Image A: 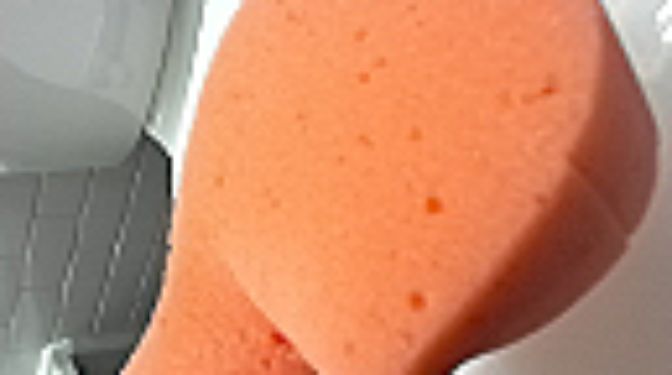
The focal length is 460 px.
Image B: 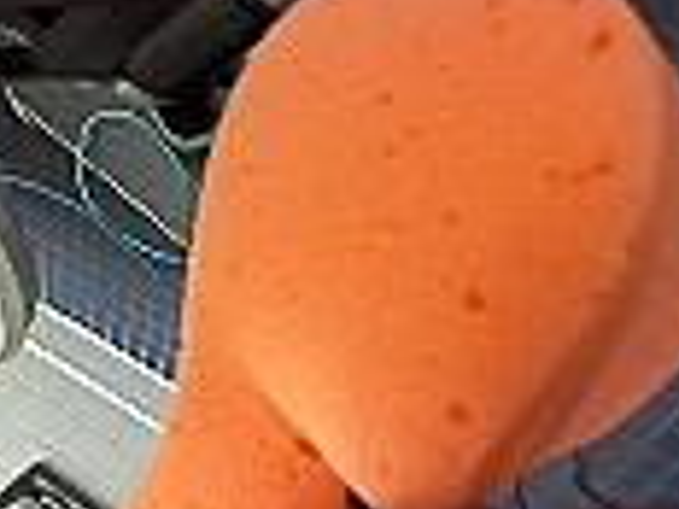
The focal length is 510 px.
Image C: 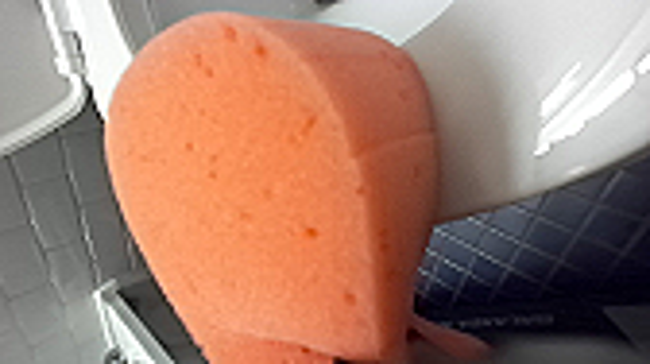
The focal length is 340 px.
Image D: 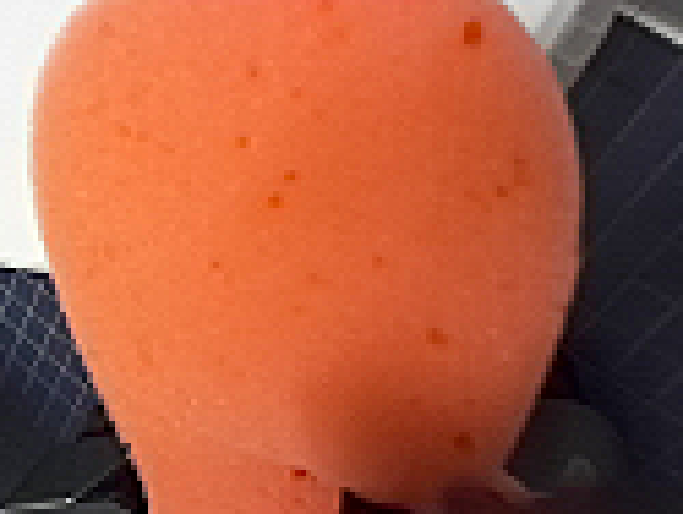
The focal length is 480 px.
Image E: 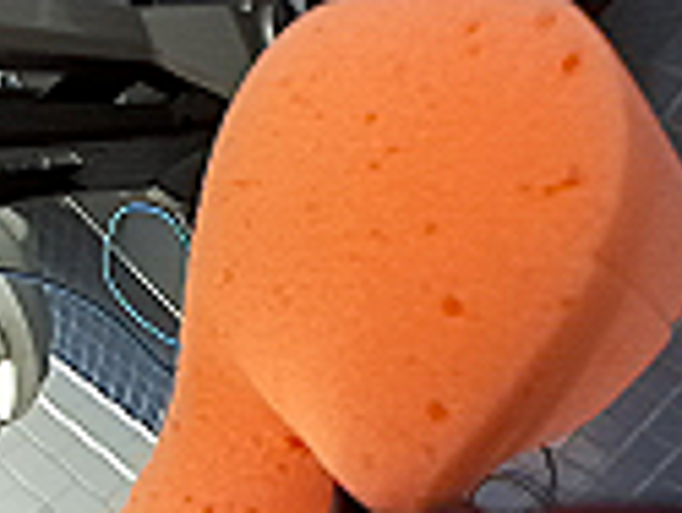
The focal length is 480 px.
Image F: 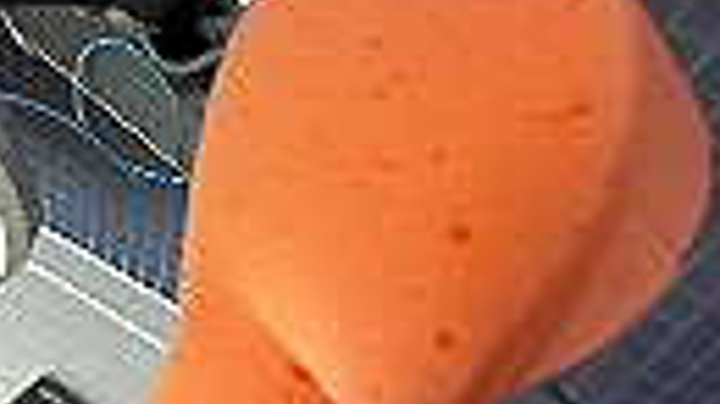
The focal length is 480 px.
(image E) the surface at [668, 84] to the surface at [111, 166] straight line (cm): 57.5
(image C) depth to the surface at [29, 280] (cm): 69.4
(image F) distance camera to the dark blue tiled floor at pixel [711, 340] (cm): 76.6
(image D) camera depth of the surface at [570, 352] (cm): 59.3
